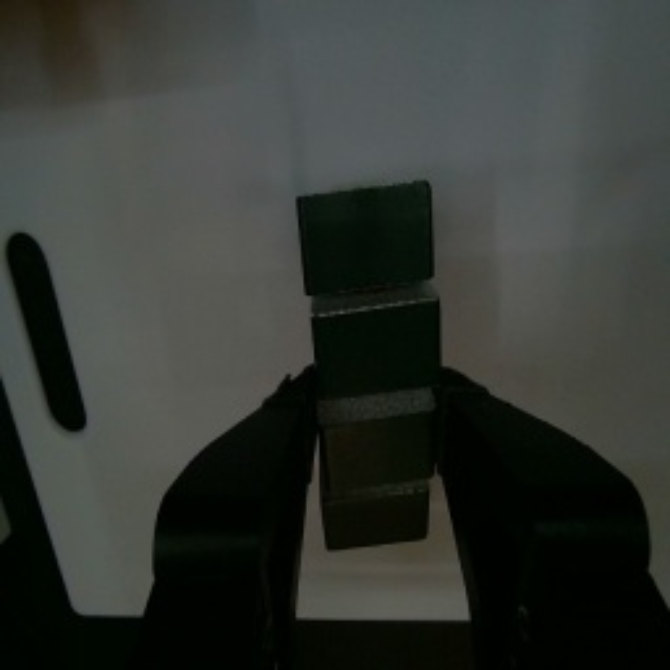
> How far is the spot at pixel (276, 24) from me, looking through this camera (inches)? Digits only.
6.2
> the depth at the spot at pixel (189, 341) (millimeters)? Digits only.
202
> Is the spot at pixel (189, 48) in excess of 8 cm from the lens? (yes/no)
yes
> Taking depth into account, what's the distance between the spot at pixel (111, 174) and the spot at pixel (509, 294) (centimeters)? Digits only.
18.1
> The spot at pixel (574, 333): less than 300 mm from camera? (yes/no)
yes
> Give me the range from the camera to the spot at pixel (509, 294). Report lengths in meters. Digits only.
0.178
